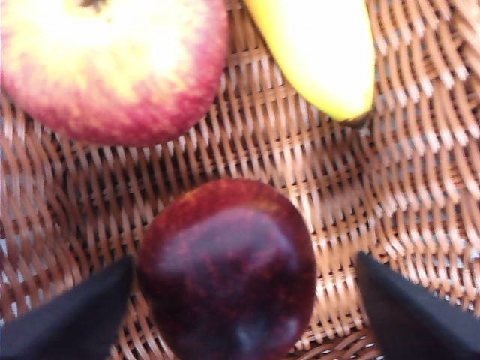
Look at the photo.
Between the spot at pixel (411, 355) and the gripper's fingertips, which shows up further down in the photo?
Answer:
the spot at pixel (411, 355)
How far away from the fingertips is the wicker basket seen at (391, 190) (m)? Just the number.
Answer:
0.074
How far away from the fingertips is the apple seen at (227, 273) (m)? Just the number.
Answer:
0.025
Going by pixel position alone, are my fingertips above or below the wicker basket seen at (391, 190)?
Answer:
below
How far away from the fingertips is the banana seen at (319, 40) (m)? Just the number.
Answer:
0.084
